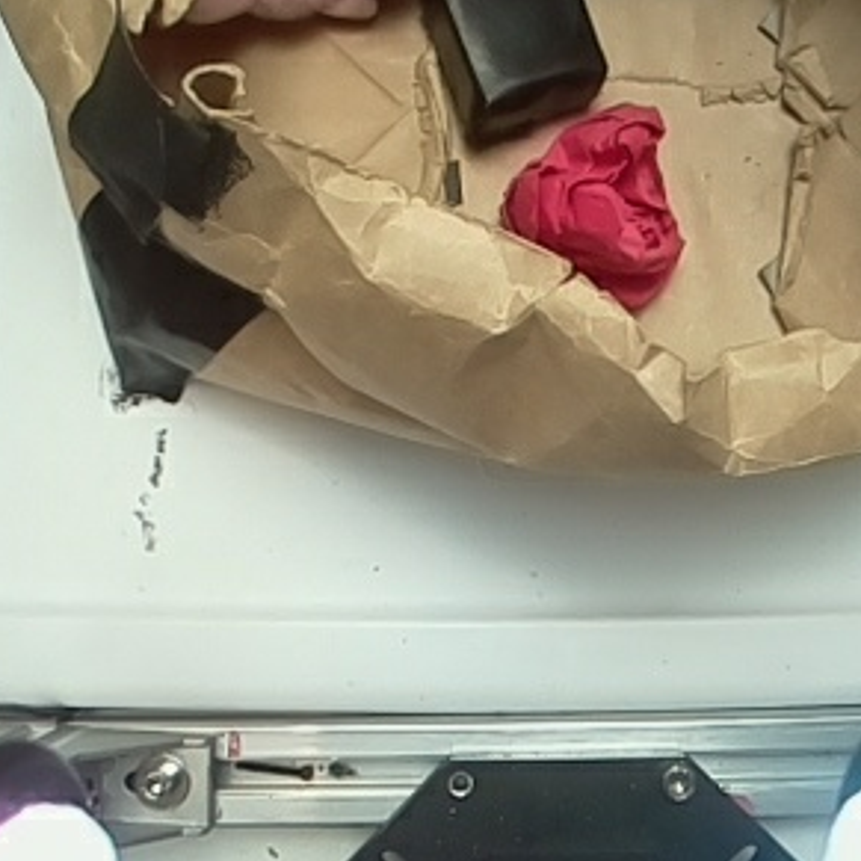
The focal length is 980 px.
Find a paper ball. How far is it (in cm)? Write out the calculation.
Position in the image: (602, 196)
Opposite edges: (548, 147), (683, 239)
Size in pixels = sqrt((683 - 548)**2 + (239 - 147)**2) = 163 px
Physical size ~ 4.6 cm
Distance from the camera = focal length * physical size / size in pixels = 980 * 4.6 / 163 = 27.7 cm
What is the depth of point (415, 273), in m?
0.183
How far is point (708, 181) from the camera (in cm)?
29.5
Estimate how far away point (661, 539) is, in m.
0.286
